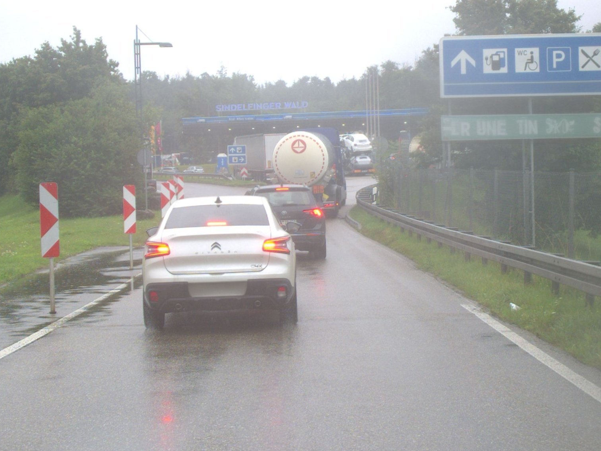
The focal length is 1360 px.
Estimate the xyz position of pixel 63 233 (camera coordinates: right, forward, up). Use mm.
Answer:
(-3190, 18246, -110)

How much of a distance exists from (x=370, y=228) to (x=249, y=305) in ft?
93.0

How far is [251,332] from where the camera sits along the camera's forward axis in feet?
47.5

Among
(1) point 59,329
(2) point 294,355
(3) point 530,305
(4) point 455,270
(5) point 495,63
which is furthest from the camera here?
(5) point 495,63

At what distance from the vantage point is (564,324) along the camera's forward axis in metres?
15.2

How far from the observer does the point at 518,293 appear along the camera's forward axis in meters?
18.6

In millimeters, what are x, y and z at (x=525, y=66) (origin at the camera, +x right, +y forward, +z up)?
(5622, 33896, 3941)

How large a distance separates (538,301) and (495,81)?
17.2 meters

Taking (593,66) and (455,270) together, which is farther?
(593,66)

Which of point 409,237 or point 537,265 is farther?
point 409,237

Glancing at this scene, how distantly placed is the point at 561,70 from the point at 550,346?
21716 millimetres

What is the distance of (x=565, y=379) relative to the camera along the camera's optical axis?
11036 millimetres

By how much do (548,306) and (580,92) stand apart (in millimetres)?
18090

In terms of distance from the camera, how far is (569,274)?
16018 millimetres

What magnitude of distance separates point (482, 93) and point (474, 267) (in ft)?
35.2

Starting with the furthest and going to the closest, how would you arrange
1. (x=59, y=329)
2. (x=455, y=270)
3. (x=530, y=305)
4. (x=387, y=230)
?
(x=387, y=230) > (x=455, y=270) > (x=530, y=305) > (x=59, y=329)

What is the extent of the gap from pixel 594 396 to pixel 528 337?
4.07 m

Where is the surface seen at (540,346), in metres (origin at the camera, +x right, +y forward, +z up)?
(2.34, 13.25, -1.17)

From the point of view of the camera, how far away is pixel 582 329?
14092 millimetres

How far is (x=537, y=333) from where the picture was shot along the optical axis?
49.3 feet

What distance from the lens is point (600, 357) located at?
12566mm

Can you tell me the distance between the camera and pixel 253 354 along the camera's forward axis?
46.9 feet

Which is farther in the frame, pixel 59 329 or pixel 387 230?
pixel 387 230
